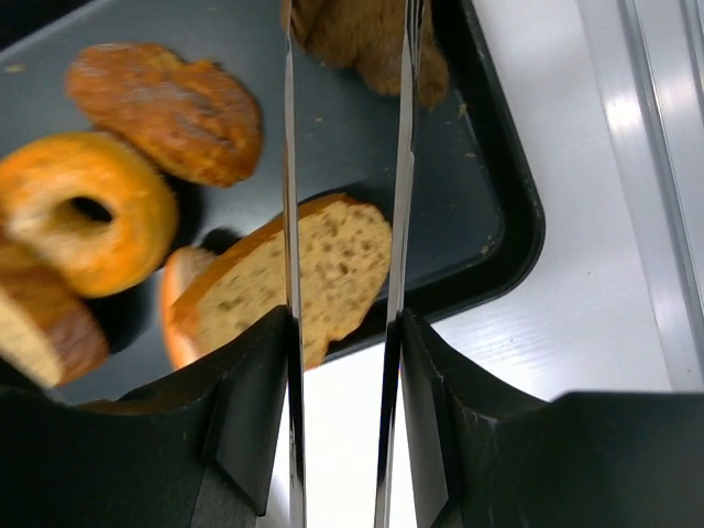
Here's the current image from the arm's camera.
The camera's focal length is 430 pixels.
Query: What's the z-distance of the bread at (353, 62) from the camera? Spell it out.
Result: twenty-one centimetres
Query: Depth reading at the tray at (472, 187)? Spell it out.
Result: twenty-four centimetres
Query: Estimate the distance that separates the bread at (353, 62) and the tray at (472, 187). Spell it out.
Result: nine centimetres
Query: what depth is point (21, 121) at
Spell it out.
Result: twenty-four centimetres
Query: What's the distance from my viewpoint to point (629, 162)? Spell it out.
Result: twenty-four centimetres
